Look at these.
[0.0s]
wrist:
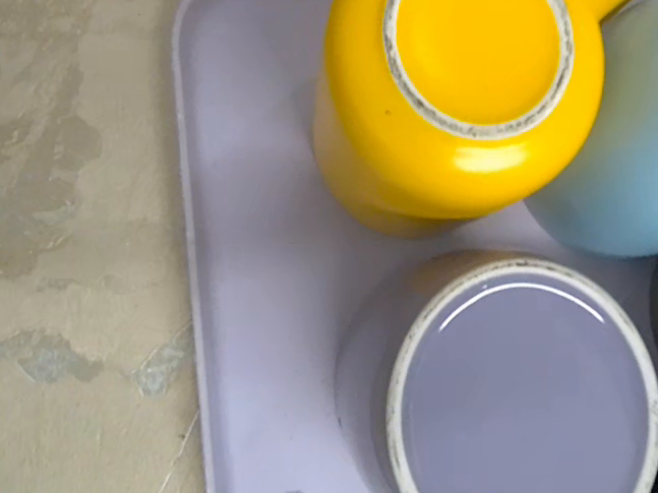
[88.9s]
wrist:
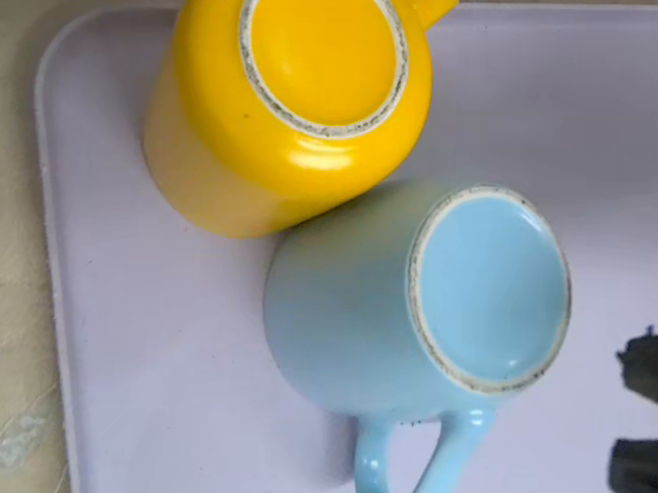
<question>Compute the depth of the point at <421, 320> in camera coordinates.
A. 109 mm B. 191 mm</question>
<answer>B</answer>
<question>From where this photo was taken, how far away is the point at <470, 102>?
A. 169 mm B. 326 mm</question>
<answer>B</answer>
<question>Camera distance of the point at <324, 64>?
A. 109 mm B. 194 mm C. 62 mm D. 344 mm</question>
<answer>B</answer>
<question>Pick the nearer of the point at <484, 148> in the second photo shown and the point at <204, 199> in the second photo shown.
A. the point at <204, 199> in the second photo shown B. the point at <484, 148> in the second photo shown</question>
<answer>A</answer>
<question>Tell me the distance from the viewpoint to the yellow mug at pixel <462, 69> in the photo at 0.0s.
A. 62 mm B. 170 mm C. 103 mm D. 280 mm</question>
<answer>B</answer>
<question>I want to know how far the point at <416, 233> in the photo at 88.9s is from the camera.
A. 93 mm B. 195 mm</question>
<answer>B</answer>
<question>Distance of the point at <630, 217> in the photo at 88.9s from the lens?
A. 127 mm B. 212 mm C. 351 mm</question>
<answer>C</answer>
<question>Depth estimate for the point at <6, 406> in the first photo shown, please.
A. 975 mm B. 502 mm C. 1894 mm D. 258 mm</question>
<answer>D</answer>
